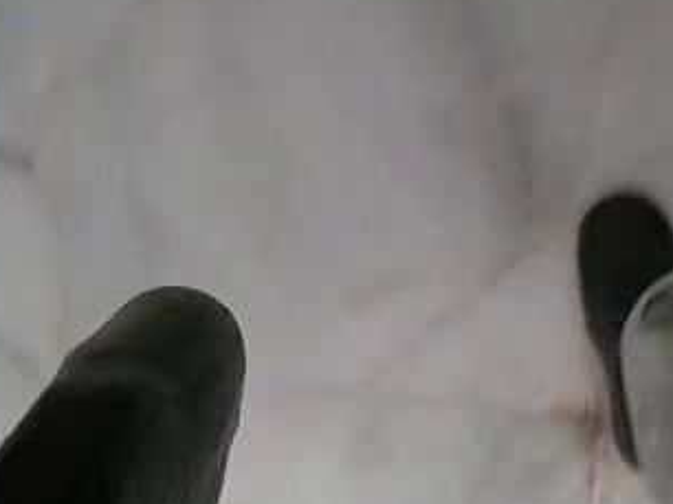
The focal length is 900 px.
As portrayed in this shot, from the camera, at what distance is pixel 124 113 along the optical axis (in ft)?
2.091

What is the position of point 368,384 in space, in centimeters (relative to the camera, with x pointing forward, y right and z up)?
(61.3, 2.3, -9.0)

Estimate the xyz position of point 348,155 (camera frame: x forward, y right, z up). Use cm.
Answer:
(60.5, 1.0, 6.4)

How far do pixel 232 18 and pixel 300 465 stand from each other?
305 millimetres

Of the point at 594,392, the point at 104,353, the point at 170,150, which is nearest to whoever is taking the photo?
the point at 104,353

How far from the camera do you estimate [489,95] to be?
1.904 ft

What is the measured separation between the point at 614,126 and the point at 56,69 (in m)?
0.377

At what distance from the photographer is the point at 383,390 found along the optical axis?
2.002ft

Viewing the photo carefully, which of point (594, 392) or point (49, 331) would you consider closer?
point (594, 392)

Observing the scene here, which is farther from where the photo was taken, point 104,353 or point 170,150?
point 170,150

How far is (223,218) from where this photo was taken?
628 millimetres

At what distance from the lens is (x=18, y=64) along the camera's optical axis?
0.651 metres

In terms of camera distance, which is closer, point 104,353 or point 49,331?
point 104,353

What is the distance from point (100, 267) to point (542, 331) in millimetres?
308

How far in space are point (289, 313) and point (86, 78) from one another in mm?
209

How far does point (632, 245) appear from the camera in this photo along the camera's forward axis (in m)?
0.554

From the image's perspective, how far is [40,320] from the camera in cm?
66.5

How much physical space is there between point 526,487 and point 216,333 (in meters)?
0.535

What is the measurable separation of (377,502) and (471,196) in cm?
22.0

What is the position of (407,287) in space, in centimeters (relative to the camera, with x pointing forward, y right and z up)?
(60.2, 4.9, -2.3)

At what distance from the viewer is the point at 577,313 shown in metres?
0.578

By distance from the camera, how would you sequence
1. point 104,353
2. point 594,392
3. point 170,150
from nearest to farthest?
point 104,353, point 594,392, point 170,150

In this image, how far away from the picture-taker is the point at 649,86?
557 mm
